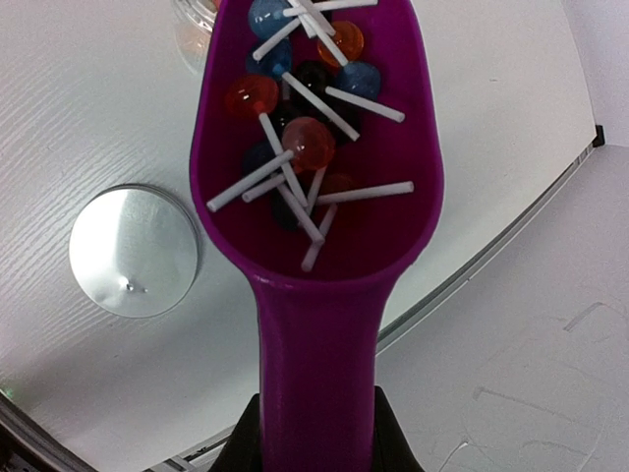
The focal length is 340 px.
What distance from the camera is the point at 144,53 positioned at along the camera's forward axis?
166mm

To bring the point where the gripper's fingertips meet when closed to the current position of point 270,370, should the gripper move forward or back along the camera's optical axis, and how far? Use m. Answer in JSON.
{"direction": "back", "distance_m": 0.032}

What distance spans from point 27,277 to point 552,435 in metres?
0.369

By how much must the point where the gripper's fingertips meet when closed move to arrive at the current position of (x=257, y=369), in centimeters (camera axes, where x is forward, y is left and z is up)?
(15.2, 3.8, -5.0)

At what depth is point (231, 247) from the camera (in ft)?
0.214

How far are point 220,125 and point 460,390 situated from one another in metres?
0.252

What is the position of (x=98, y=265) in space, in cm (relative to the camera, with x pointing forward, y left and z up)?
(18.2, 12.9, -1.8)

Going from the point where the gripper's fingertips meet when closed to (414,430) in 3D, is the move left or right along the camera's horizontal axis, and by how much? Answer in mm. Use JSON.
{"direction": "right", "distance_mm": 82}

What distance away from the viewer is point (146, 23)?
161 millimetres

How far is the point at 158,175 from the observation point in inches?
7.45

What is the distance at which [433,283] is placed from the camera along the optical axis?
0.279m

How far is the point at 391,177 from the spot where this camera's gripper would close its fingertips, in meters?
0.074

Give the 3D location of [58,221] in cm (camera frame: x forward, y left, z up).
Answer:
(17.3, 15.7, 0.9)

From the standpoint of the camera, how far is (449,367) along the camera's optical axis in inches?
9.81

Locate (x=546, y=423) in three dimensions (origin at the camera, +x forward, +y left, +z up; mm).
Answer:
(166, -163, -127)

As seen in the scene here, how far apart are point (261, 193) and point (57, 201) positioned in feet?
0.543

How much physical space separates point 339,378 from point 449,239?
0.798ft

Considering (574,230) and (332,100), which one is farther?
(574,230)

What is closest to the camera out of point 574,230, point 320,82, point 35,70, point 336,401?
point 336,401

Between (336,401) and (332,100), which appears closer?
(336,401)

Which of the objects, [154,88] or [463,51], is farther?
[463,51]

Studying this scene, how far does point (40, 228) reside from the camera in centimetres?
17.0

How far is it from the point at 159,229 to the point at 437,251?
8.50 inches

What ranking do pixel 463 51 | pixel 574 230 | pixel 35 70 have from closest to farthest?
pixel 35 70 < pixel 463 51 < pixel 574 230

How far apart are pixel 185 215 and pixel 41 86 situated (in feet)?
0.422

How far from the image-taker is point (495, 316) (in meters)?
0.262

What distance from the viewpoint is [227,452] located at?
6.6 cm
